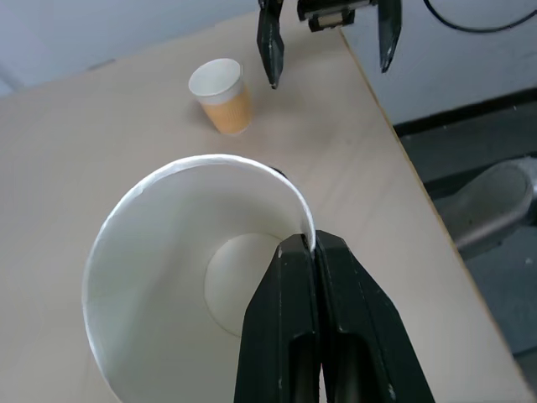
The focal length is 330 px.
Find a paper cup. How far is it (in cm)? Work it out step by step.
Pixel: (216, 84)
Edges: (205, 63), (247, 124)
Size in the image = √((247 − 205)² + (124 − 63)²) = 74 px
Physical size ≈ 9.2 cm
Depth = focal length × physical size ÷ size in the image = 330 × 9.2 ÷ 74 = 41.0 cm
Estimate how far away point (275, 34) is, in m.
0.245
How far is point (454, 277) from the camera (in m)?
0.305
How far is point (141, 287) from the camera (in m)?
0.110
